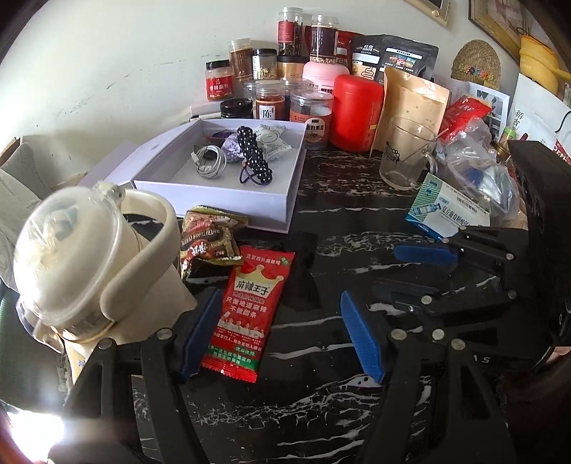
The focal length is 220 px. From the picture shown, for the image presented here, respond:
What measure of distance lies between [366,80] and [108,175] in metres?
0.673

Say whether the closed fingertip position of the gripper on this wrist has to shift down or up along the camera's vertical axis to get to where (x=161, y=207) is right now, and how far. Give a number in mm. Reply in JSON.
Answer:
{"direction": "up", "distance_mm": 51}

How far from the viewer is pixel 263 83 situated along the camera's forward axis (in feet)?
1.462

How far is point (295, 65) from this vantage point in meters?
0.463

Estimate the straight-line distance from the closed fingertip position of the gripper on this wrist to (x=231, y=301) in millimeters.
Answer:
118

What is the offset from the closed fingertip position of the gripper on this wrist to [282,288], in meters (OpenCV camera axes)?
(0.001, 0.028, 0.108)

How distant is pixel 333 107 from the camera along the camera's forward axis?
1.392 ft

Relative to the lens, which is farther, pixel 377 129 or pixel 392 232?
pixel 377 129

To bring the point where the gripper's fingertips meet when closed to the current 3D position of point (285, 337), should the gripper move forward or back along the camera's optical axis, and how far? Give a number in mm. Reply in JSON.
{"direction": "forward", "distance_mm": 86}

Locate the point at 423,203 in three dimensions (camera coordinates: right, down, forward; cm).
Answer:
(22.3, -4.4, 29.6)

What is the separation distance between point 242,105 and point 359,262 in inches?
16.72

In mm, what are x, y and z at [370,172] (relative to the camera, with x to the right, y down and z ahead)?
(186, -124, 427)

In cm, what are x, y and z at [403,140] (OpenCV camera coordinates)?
(20.8, -15.7, 31.5)

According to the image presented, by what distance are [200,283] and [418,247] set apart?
0.244 meters

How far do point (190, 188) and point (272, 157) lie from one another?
18.8cm

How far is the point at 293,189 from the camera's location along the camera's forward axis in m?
0.329

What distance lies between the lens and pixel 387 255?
0.948 feet

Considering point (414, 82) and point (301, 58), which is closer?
point (414, 82)

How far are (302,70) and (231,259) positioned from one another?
53.2 centimetres

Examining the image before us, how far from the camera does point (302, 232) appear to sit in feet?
1.027

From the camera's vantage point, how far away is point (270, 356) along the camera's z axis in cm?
20.1

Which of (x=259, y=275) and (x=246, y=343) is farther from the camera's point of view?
(x=259, y=275)

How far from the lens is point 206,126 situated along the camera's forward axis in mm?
457

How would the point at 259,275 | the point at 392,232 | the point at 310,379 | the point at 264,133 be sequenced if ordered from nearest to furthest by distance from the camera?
the point at 310,379, the point at 259,275, the point at 392,232, the point at 264,133

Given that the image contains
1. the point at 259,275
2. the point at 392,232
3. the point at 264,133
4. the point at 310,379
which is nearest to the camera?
the point at 310,379

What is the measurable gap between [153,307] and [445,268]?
368 mm

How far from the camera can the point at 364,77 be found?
430 mm
